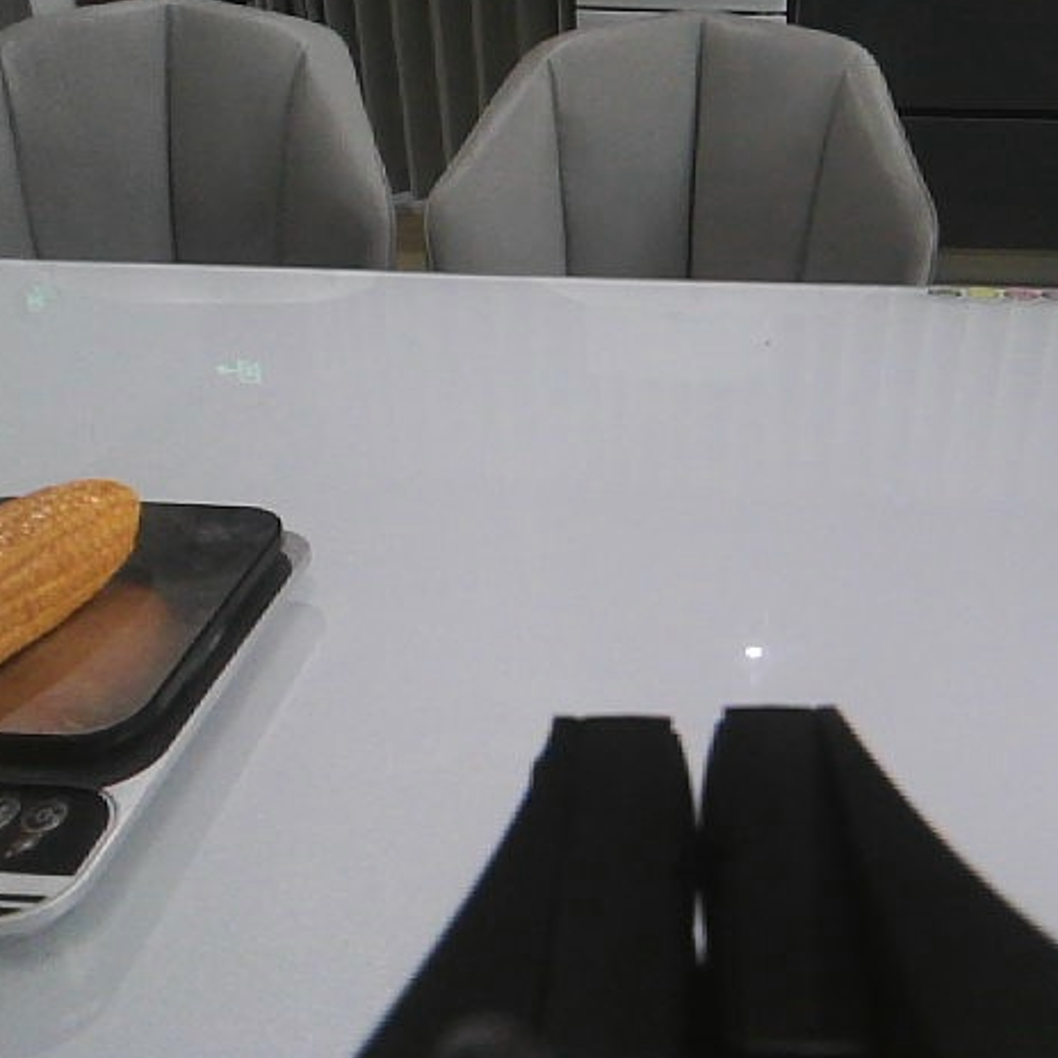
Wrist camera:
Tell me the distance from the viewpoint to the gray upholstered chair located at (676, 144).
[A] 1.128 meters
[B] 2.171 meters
A
